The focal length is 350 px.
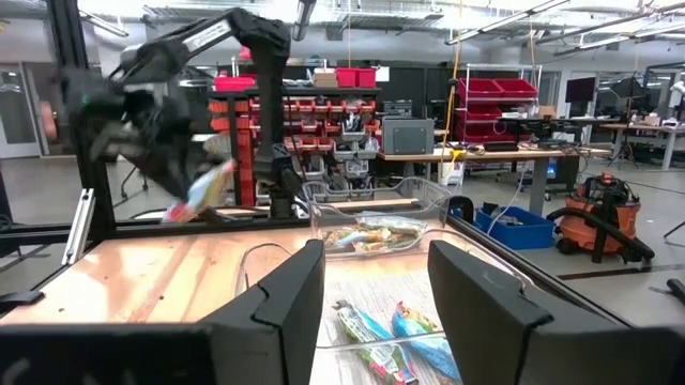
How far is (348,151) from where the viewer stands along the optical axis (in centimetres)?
224.2

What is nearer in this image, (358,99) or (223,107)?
(358,99)

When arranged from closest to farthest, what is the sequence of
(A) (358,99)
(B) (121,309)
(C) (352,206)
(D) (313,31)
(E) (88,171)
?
(B) (121,309) < (E) (88,171) < (C) (352,206) < (A) (358,99) < (D) (313,31)

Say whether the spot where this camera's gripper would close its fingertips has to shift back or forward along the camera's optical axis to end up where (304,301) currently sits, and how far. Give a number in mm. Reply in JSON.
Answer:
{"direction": "back", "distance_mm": 35}

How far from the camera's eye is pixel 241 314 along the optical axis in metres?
0.06

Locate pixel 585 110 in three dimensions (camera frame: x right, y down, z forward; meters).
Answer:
(2.665, -0.921, 3.791)

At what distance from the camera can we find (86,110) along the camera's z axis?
0.46m

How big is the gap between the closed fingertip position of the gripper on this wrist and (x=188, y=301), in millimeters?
440

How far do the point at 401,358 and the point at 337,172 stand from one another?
2017 mm

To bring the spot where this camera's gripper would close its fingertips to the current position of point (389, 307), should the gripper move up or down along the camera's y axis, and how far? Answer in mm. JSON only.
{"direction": "down", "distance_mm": 129}

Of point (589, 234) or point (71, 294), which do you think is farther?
point (589, 234)

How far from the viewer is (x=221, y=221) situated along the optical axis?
2.348ft

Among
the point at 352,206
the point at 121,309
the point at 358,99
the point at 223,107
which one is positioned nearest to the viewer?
the point at 121,309

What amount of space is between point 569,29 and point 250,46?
18.786 feet

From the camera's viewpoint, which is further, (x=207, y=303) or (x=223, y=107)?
(x=223, y=107)

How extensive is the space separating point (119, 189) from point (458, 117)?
3583 millimetres

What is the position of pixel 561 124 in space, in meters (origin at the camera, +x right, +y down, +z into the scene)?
(2.132, -0.683, 3.383)

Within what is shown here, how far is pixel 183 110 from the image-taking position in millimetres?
481

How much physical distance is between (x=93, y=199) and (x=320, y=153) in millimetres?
1706

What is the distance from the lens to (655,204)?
3.62m

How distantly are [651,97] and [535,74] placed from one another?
171.6cm

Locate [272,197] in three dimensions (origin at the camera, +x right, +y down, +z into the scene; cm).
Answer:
(-15.6, 0.7, 74.8)

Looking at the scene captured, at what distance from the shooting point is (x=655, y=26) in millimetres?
4860

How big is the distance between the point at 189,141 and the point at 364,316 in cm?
35.3

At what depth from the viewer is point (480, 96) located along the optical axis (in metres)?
3.54

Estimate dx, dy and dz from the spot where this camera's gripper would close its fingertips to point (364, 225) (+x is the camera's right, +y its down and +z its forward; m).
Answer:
(0.026, 0.039, 0.529)

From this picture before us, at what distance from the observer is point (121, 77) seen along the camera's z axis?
1.564 feet
